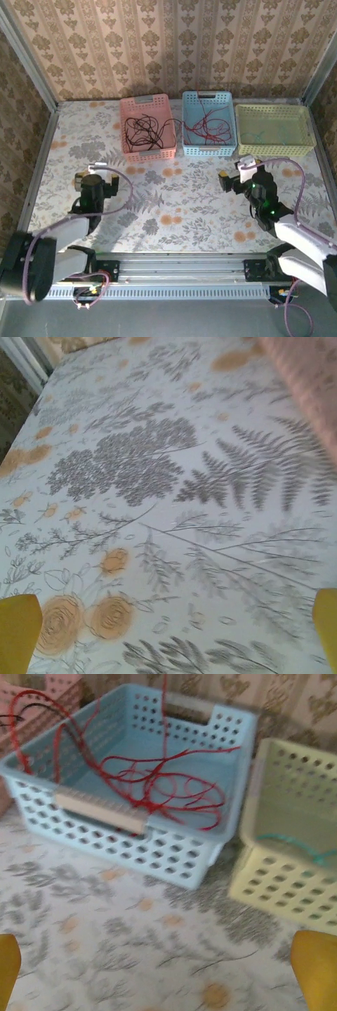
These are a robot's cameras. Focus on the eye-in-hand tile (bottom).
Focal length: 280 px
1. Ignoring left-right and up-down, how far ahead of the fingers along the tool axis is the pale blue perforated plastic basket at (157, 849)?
approx. 5.6 inches
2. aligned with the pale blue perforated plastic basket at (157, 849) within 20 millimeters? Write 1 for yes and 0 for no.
0
